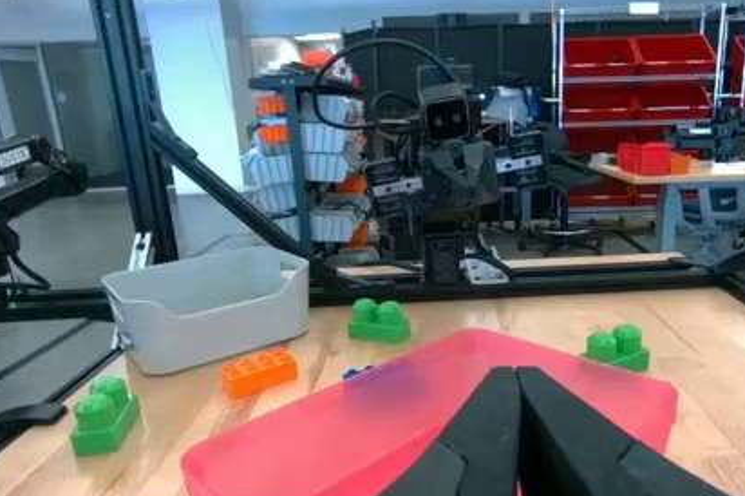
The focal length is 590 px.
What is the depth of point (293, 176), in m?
2.747
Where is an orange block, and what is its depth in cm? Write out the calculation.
Position in the image: (255, 373)
Opposite edges: (221, 383), (295, 361)
Size in pixels = sqrt((295 - 221)^2 + (383 - 361)^2) = 77 px
True size ≈ 6.7 cm
Depth = focal length * true size / size in pixels = 590 * 6.7 / 77 = 51.3 cm
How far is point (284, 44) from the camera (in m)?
4.676
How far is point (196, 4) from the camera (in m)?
4.489
